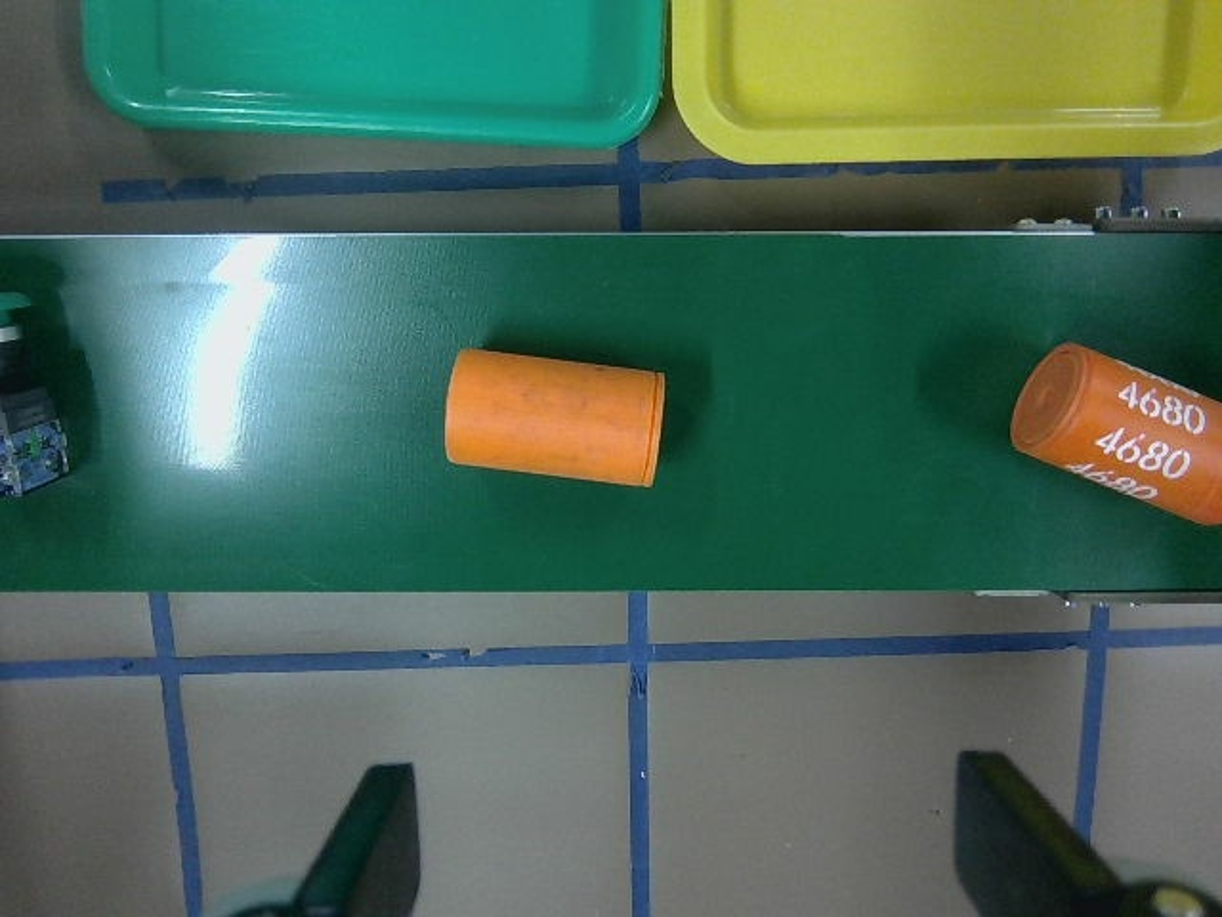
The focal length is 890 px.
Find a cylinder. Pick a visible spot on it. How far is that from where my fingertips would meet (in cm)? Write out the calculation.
Where the fingertips would meet: at (680, 778), depth: about 16.0 cm
Cylinder: at (531, 415), depth: about 33.4 cm
Ahead = object depth - fingertip depth = 33.4 - 16.0 = 17.4 cm
Right of the fingertips: about -4.3 cm
Down from the fingertips: about -7.4 cm
Total distance = sqrt(ahead^2 + right^2 + down^2) = sqrt(17.4^2 + (-4.3)^2 + (-7.4)^2) = 19.4 cm
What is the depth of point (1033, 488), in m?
0.370
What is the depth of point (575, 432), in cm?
33.5
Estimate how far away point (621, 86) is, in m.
0.396
